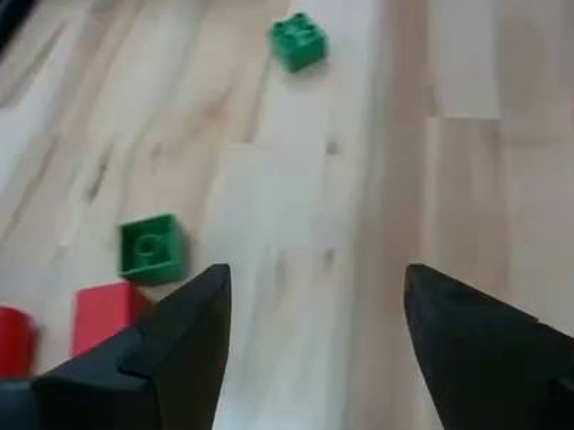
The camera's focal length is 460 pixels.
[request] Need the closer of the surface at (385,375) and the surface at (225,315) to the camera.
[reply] Going with the surface at (225,315).
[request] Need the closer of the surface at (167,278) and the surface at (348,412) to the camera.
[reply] Going with the surface at (348,412).
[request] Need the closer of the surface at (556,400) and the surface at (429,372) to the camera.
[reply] Going with the surface at (556,400).
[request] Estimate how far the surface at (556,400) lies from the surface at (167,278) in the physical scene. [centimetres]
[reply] 22.4 cm or so.
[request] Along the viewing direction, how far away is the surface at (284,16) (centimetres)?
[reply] Somewhere near 36.8 cm.
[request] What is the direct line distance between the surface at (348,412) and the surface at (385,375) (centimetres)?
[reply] Roughly 2.5 cm.
